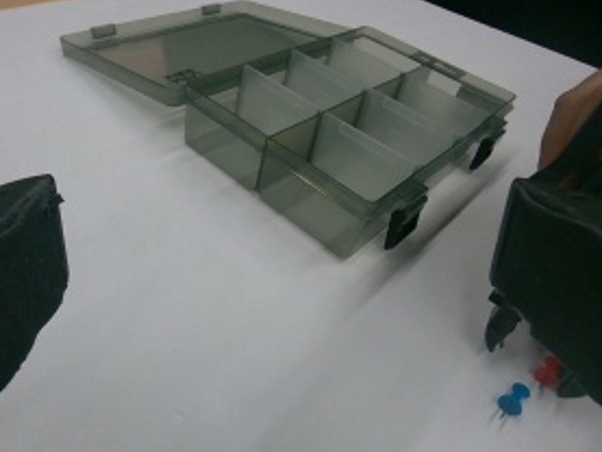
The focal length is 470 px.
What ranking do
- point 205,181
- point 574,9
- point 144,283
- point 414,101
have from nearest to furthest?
1. point 144,283
2. point 205,181
3. point 414,101
4. point 574,9

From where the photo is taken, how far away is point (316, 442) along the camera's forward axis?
17.7cm

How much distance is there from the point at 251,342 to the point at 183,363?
0.030 metres

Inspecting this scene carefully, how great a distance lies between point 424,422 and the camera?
0.640 ft

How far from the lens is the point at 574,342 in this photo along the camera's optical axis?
7.8 centimetres

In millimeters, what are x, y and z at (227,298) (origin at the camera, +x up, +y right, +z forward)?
(-33, -34, 214)

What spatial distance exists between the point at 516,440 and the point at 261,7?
0.445 m

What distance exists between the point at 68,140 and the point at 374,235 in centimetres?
18.7

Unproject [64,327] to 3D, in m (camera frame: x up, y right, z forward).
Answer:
(-0.041, -0.096, 0.183)

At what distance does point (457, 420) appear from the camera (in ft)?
0.655

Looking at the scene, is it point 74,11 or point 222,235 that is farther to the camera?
point 74,11

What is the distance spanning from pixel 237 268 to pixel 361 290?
6.2cm

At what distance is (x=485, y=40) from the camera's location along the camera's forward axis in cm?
57.8

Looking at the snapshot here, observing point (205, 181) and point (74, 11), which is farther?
point (74, 11)

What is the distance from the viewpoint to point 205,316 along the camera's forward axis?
0.204 meters

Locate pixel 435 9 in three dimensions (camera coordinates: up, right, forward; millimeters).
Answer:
(284, 175, 635)

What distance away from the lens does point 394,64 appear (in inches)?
14.41

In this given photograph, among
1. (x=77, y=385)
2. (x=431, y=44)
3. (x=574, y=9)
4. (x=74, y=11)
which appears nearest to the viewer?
(x=77, y=385)

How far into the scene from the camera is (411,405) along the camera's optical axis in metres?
0.199

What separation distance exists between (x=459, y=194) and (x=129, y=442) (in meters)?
0.249

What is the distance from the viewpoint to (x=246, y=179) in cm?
27.0

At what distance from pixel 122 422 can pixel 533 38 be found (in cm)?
72.1
